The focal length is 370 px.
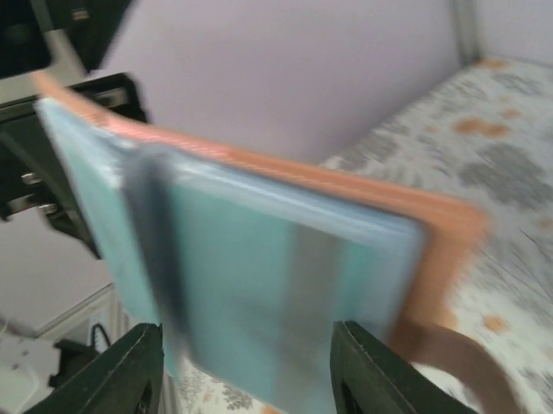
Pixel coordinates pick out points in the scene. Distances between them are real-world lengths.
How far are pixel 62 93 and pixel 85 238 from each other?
0.06 metres

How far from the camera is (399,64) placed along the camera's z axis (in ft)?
2.22

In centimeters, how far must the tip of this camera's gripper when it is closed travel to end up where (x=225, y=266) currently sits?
2.4

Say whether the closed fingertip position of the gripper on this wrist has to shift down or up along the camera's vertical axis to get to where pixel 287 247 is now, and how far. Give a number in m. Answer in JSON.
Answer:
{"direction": "up", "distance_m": 0.024}

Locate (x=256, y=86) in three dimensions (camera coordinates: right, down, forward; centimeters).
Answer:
(-3.5, -19.8, 61.0)

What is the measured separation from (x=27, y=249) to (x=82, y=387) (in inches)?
27.43

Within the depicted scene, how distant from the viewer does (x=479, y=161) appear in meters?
0.53

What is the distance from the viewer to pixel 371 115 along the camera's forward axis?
2.332 feet

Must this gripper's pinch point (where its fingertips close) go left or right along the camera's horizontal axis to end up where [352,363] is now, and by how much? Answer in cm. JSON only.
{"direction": "right", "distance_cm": 2.3}

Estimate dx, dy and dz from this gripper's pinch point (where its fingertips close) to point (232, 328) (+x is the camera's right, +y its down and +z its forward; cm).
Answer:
(-0.9, 0.6, 2.9)

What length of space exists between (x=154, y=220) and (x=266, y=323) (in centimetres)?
4.7

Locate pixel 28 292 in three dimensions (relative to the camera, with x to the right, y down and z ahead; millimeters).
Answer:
(-474, 164, 662)

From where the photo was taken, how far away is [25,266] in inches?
24.98

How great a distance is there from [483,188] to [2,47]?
1.687 ft

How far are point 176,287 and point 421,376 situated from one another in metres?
0.08

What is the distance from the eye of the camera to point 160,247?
0.11m

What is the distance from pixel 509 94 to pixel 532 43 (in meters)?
0.09

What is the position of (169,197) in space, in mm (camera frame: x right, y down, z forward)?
(-30, -3, 101)

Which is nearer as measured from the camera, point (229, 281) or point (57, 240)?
point (229, 281)

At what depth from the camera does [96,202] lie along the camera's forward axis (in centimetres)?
11.4

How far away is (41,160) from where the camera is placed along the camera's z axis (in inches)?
6.28

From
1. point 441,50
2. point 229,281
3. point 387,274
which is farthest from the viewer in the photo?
point 441,50

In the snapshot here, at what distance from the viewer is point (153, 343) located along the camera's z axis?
3.37 inches

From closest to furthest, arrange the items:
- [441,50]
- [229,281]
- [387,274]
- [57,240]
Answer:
1. [387,274]
2. [229,281]
3. [57,240]
4. [441,50]

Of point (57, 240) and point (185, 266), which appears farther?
point (57, 240)

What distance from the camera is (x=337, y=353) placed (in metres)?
0.09
